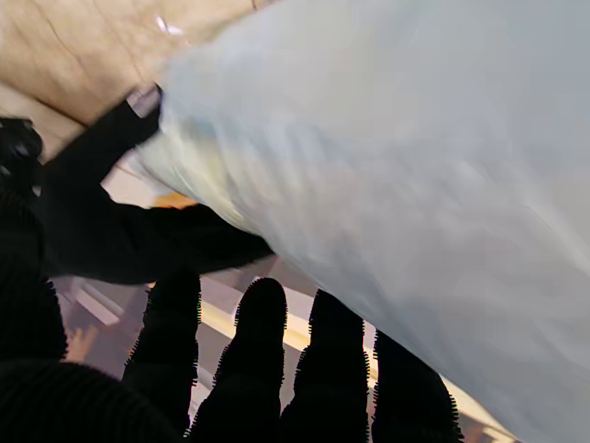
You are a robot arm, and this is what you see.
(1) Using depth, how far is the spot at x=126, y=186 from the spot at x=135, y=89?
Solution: 204 mm.
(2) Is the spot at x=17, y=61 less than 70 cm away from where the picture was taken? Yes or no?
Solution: Yes.
